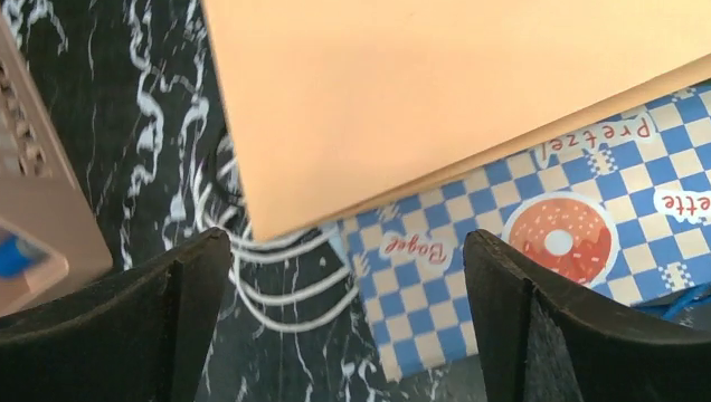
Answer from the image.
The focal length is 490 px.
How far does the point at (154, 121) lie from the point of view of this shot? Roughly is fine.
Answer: 38 cm
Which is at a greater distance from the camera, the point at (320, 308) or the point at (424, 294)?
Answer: the point at (320, 308)
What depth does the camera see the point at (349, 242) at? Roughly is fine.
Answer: 25 cm
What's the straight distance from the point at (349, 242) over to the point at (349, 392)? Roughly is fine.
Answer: 13 cm
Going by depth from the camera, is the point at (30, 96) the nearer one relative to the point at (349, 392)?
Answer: nope
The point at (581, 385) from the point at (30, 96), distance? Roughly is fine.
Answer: 46 cm
